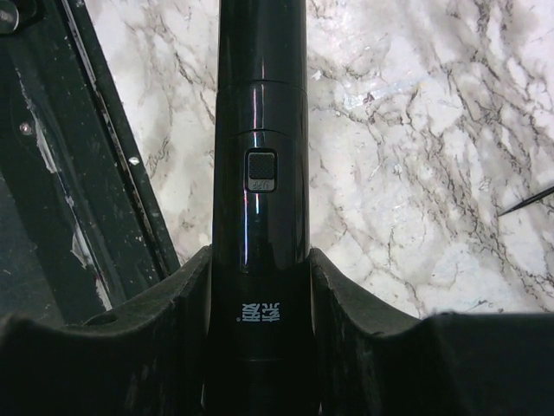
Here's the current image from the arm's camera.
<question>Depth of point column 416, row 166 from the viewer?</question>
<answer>approx. 11 in</answer>
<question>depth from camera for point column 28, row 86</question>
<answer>approx. 13 in</answer>
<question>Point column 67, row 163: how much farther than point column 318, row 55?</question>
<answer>approx. 2 in</answer>
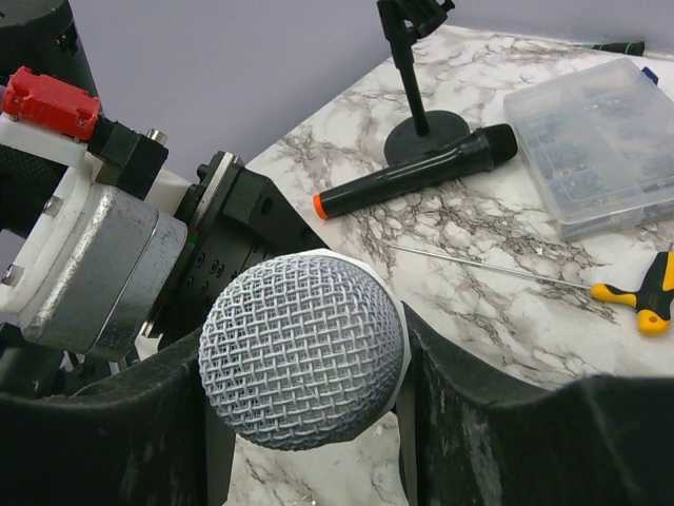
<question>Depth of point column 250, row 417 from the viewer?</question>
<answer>approx. 4 in</answer>
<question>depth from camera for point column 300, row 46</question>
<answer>approx. 27 in</answer>
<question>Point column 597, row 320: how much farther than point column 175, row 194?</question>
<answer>approx. 6 in</answer>
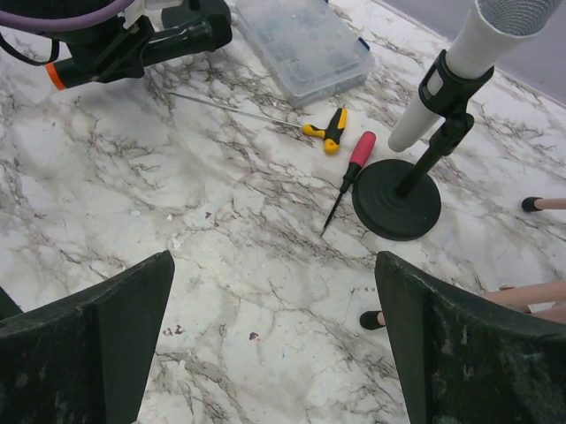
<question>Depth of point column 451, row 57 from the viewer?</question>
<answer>approx. 10 in</answer>
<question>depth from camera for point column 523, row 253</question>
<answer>approx. 17 in</answer>
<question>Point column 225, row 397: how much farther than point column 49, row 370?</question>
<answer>approx. 11 in</answer>
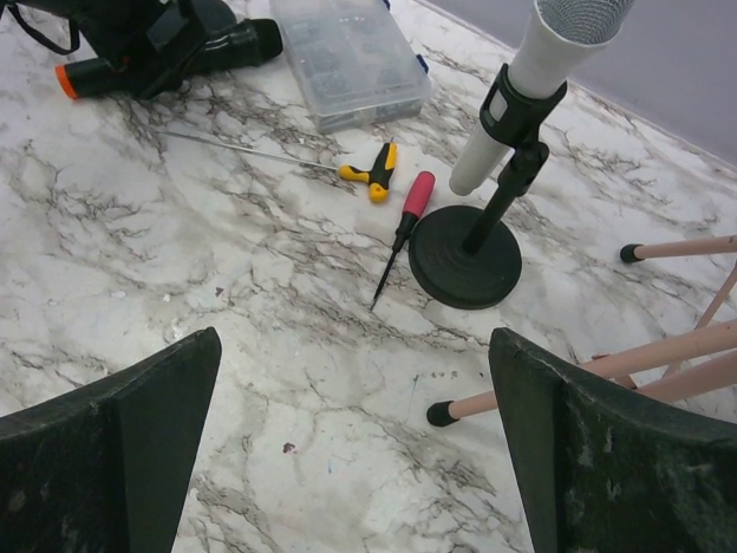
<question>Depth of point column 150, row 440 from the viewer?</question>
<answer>approx. 4 in</answer>
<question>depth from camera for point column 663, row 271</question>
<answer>approx. 19 in</answer>
